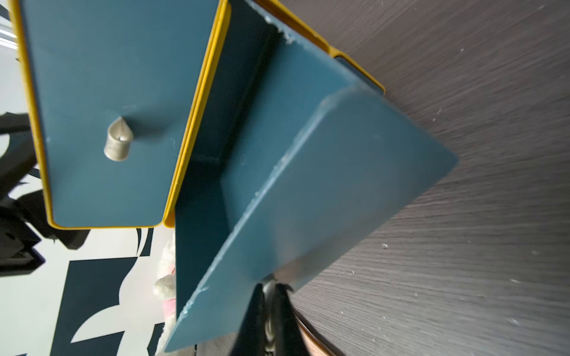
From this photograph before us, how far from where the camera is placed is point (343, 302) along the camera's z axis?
0.192 m

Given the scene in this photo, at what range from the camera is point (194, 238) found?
0.182 meters

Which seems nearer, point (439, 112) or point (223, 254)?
point (223, 254)

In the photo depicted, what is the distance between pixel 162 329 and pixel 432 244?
2.210 ft

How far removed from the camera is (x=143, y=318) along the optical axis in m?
0.526

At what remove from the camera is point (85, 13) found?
0.270ft

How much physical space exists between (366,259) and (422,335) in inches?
2.22

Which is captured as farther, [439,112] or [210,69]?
[439,112]

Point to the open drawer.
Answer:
[339,185]

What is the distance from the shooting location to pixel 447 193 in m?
0.136

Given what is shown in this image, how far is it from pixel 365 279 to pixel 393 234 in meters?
0.046

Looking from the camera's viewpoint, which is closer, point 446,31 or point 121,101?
point 121,101

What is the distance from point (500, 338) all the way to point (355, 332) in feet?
0.320

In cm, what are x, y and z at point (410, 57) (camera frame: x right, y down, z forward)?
(11.4, -9.6, 16.7)

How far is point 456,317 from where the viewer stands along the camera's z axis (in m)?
0.126

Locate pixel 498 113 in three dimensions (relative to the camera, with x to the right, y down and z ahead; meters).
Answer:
(0.136, -0.038, 0.122)

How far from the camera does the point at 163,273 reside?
0.493 meters

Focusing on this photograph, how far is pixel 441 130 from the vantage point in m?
0.144
